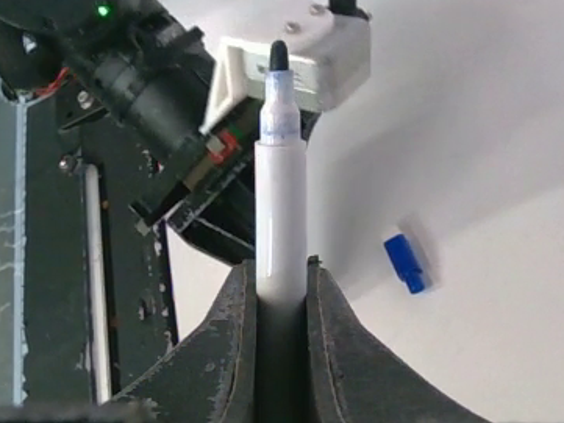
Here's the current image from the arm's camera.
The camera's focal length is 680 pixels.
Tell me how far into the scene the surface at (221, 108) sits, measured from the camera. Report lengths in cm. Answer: 28.3 cm
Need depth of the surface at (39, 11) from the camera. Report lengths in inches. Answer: 9.7 in
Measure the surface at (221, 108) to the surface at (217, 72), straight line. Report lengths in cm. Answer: 1.7 cm
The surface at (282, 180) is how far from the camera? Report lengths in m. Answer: 0.115 m
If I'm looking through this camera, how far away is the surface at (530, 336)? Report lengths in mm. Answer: 337 mm
